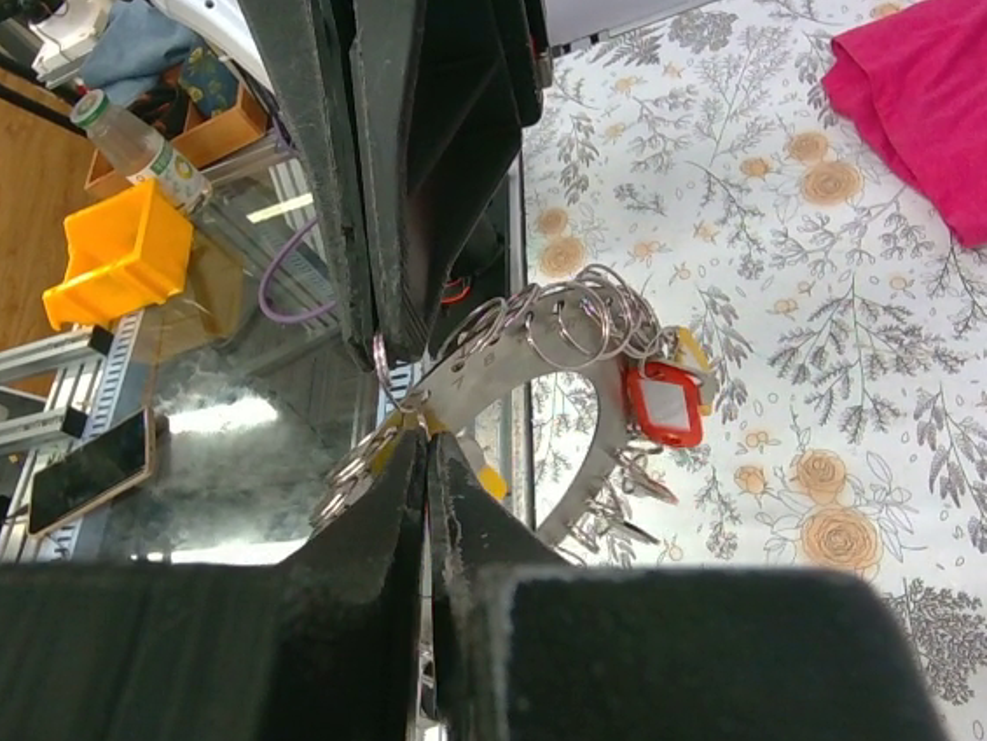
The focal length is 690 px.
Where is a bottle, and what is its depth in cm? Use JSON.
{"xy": [138, 152], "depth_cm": 76.6}
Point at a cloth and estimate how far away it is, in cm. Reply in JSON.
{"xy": [907, 79], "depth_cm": 48.4}
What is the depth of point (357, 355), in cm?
14.9
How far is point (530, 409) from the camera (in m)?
0.518
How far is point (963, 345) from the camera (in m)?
0.407
